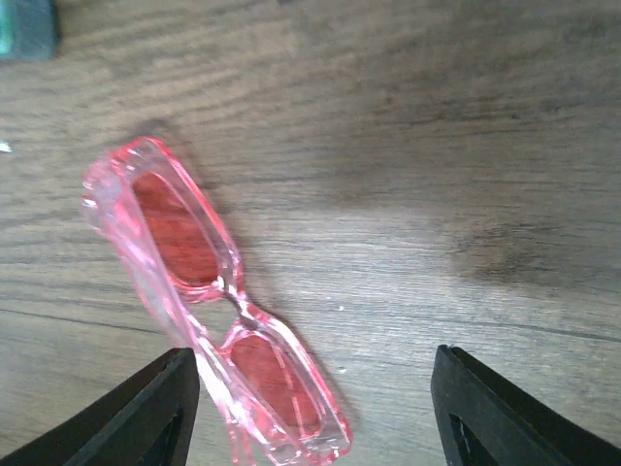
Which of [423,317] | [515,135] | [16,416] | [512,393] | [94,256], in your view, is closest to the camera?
[512,393]

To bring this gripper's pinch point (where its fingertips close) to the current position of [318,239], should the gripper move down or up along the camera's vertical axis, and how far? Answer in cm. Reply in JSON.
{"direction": "up", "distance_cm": 3.2}

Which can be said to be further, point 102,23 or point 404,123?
point 102,23

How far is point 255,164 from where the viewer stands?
13.2cm

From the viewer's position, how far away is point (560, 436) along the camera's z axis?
2.18 inches

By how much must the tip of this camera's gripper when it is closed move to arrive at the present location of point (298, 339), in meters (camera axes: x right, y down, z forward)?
(-0.006, 0.008, 0.055)

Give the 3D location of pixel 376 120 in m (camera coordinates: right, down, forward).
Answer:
(0.020, -0.033, 0.113)

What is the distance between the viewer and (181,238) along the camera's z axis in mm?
154

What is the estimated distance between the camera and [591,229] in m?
0.101

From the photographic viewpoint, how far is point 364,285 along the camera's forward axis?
132 millimetres

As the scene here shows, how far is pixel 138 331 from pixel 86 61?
0.121 m

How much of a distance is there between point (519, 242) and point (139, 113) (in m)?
0.139

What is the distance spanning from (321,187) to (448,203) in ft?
0.132

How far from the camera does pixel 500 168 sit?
0.105 meters

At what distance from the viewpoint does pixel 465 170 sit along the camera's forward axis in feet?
0.355

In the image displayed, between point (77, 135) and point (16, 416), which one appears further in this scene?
point (16, 416)

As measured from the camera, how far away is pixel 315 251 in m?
0.134

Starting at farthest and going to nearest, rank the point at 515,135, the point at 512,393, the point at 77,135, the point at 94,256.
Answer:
the point at 94,256
the point at 77,135
the point at 515,135
the point at 512,393

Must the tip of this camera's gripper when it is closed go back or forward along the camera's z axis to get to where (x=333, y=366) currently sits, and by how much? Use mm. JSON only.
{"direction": "forward", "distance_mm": 53}

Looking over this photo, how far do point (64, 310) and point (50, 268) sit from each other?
2.4 centimetres

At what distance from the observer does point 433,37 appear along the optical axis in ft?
0.329

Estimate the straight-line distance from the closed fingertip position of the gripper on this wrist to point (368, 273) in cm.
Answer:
4.4

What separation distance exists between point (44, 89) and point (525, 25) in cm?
17.6

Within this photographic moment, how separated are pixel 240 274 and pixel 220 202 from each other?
2.9 centimetres

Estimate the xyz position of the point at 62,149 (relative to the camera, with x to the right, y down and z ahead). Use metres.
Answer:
(-0.107, -0.037, 0.163)

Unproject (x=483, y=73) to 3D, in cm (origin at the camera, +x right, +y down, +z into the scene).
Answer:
(4.6, -4.2, 9.9)

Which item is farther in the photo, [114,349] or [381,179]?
[114,349]
